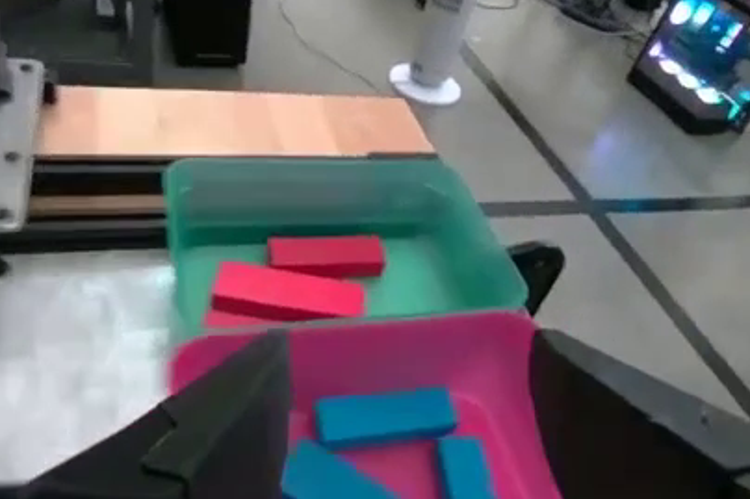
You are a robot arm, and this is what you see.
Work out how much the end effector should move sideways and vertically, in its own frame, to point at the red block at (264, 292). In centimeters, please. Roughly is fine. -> 6 centimeters to the left / 9 centimeters down
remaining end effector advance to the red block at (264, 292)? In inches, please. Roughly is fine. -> 9 inches
